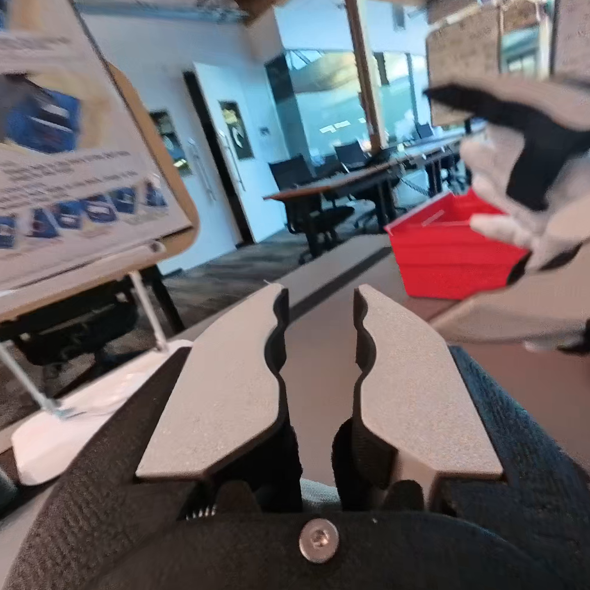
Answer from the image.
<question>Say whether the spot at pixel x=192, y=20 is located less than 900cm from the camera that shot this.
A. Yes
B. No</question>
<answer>A. Yes</answer>
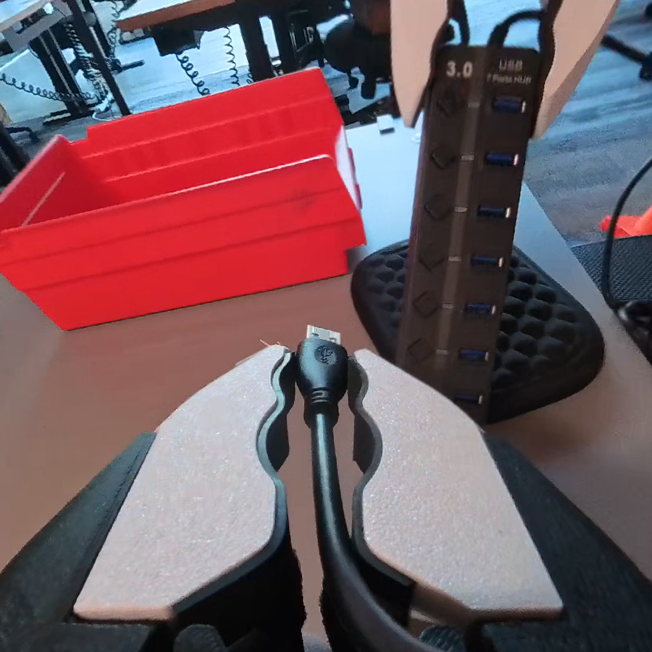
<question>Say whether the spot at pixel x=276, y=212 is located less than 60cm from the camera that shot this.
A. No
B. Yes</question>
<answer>B. Yes</answer>
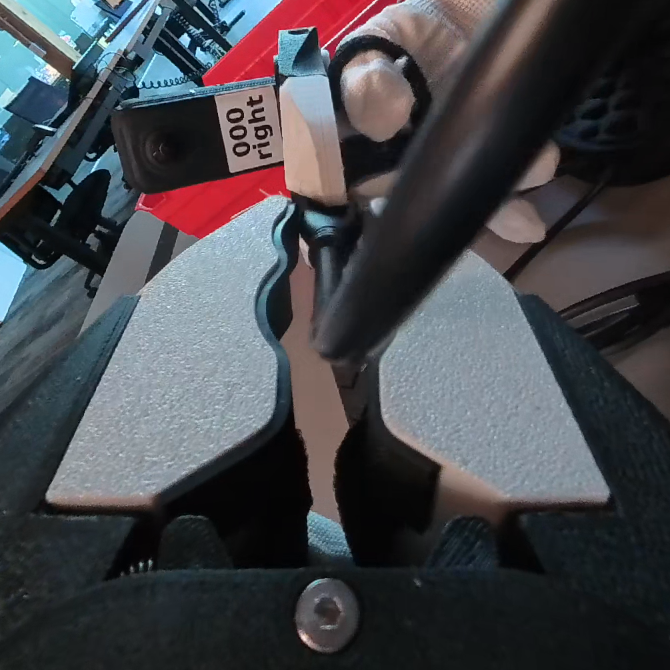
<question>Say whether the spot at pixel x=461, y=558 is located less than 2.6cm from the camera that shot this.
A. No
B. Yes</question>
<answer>A. No</answer>
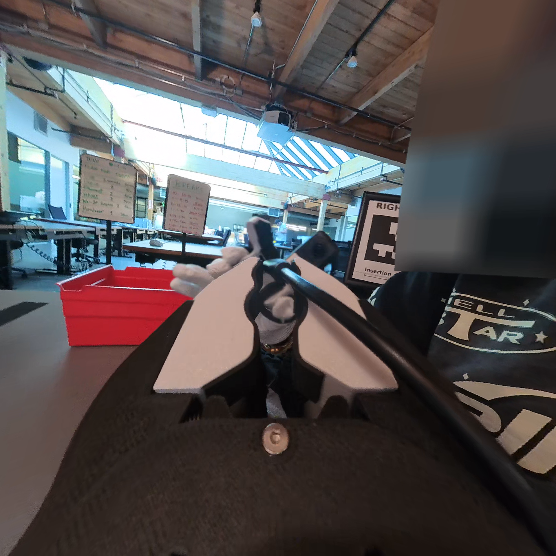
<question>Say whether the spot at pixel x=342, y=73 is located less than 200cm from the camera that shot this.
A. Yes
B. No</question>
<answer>B. No</answer>
